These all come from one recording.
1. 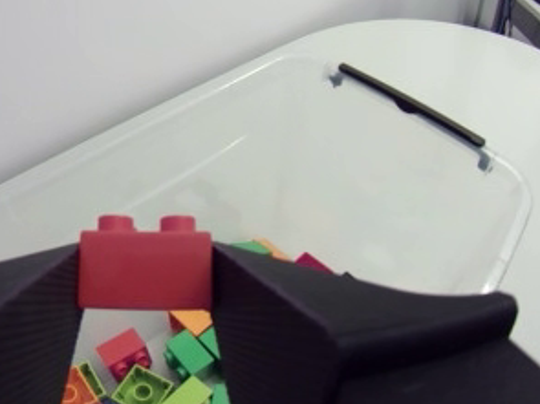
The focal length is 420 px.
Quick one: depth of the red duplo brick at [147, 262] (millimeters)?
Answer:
It's 95 millimeters away.
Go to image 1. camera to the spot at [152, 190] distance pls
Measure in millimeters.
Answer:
231 millimeters or so.
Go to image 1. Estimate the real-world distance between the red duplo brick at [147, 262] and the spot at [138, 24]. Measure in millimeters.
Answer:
~430 millimeters
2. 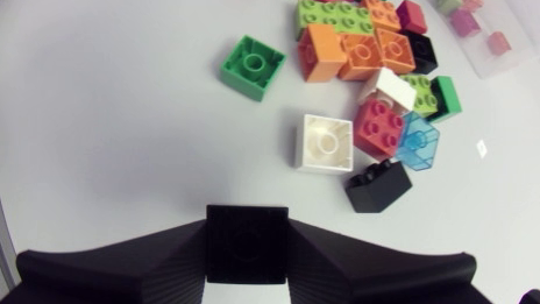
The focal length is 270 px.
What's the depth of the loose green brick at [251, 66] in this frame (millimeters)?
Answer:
It's 170 millimeters away.
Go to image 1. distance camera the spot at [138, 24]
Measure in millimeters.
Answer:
Maybe 441 millimeters.
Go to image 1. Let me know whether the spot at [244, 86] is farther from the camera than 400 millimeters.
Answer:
No.
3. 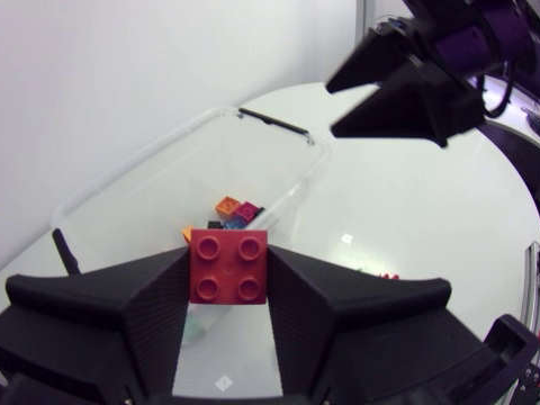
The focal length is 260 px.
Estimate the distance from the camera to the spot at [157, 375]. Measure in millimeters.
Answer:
I'd estimate 55 millimeters.
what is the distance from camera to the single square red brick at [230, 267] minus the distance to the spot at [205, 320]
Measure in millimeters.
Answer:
I'd say -166 millimeters.
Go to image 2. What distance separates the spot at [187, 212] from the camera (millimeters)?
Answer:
Estimated at 155 millimeters.
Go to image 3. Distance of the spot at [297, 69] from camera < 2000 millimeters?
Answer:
Yes.
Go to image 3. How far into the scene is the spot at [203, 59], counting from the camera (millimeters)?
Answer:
It's about 548 millimeters away.
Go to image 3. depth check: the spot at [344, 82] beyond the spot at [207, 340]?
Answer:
No.
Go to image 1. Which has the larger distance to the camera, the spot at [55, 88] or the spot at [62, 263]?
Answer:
The farther one is the spot at [55, 88].
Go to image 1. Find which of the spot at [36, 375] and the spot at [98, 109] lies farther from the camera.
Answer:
The spot at [98, 109] sits farther back.
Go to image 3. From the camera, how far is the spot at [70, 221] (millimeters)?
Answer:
The spot at [70, 221] sits about 221 millimeters away.
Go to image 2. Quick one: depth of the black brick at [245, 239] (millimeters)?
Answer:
It's 93 millimeters away.
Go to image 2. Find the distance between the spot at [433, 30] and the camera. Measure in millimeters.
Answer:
233 millimeters or so.
